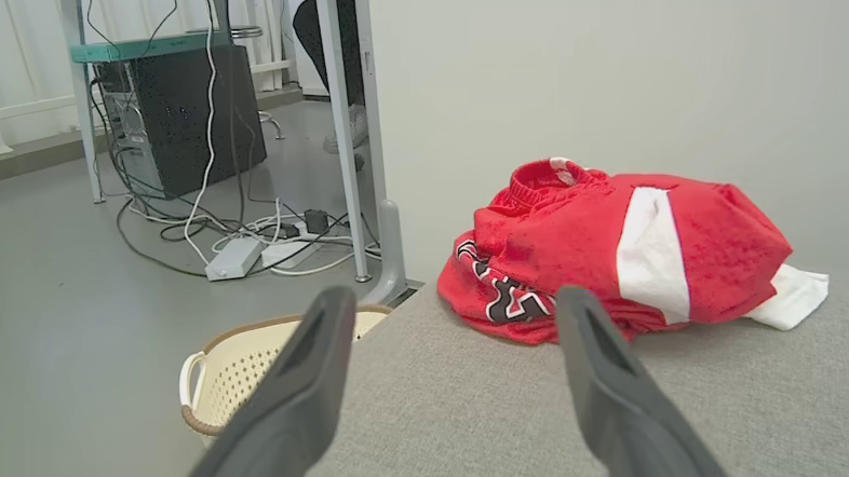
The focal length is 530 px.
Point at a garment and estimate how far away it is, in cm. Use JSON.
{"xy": [662, 241], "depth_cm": 30.9}
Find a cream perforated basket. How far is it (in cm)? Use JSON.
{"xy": [220, 370], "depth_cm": 78.2}
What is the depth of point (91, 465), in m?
0.777
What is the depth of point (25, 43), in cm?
220.5
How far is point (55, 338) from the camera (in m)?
1.092
